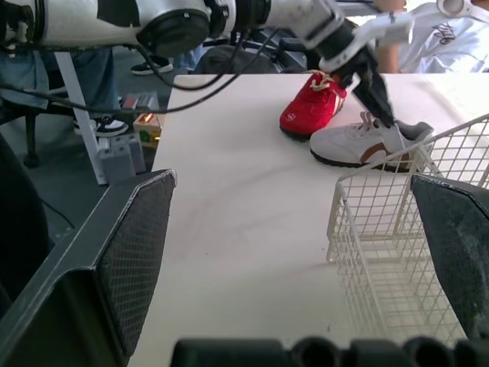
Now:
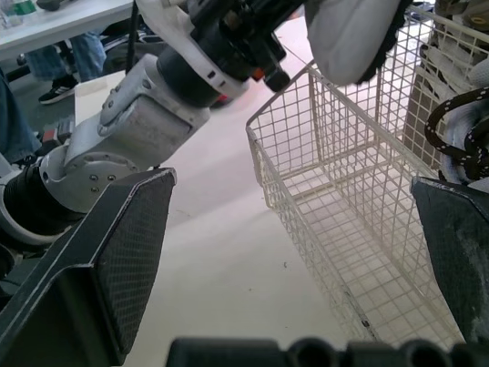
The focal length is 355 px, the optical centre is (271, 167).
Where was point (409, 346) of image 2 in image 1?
on the gripper
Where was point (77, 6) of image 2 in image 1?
hidden
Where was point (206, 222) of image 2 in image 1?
[262, 254]
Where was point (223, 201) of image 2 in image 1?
[285, 238]
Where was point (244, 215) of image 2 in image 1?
[302, 261]
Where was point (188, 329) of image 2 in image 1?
hidden
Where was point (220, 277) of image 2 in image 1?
[263, 317]
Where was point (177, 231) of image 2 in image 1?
[232, 253]
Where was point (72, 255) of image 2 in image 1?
on the gripper
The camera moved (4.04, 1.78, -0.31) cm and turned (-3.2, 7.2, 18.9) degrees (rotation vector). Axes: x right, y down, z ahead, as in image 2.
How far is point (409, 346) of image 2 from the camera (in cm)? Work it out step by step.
Match in image 1: it moves with the camera, so can't triangulate
Depth by eye ≈ 5.3 cm
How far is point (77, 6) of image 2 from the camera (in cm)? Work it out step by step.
Match in image 1: hidden, so can't triangulate
Depth by eye ≈ 95.4 cm
